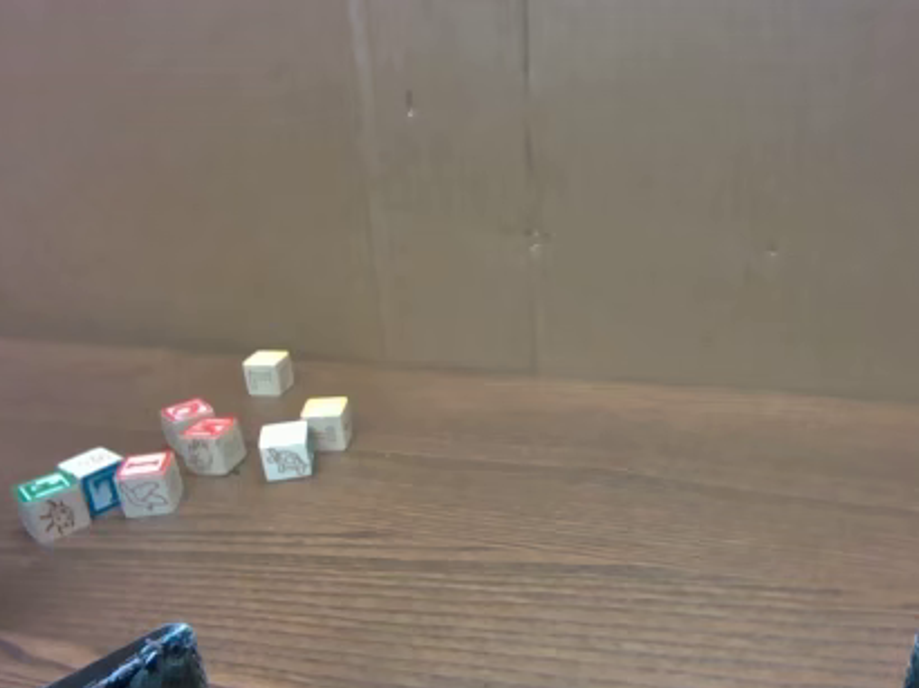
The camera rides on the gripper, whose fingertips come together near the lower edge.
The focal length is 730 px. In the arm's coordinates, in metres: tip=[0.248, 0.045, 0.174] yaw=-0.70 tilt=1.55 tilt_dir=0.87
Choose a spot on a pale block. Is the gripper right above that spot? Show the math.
Pale block: pixel (149, 478)
Going straight down, the gripper lands: below the picture
Offset right in the picture ~ -0.256 m
Offset up in the picture ~ 0.315 m
Picture right, in the arm's axes = (cos(yaw), sin(yaw)) = (cos(-0.70), sin(-0.70)) = (0.765, -0.644)
Picture up, in the arm's axes = (-sin(yaw), cos(yaw)) = (0.644, 0.765)
Move = offset right * picture right + offset up * picture up = -0.256 * (0.765, -0.644) + 0.315 * (0.644, 0.765) = (0.007, 0.406) m
New position = tip + move = (0.248, 0.045) + (0.007, 0.406) = (0.255, 0.451) m
Length of the move = sqrt(0.007**2 + 0.406**2) = 0.406 m
Lined up (within 0.02 m)? 0.406 >= 0.02, so no
